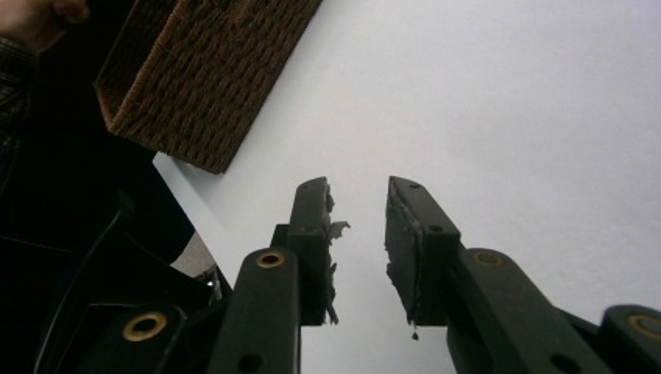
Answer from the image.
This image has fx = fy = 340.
closer to camera (the surface at (494, 223) vs the surface at (583, 215)): the surface at (583, 215)
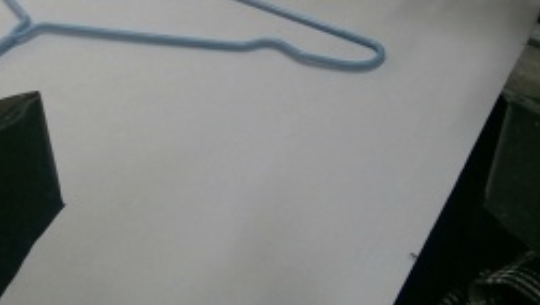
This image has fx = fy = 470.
closer to camera (the surface at (89, 178) vs the surface at (495, 65)): the surface at (89, 178)
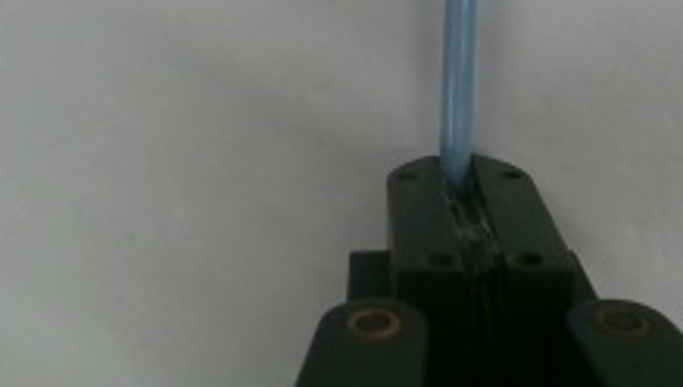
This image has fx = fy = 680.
closer to camera (the surface at (132, 260) vs the surface at (344, 382)): the surface at (344, 382)
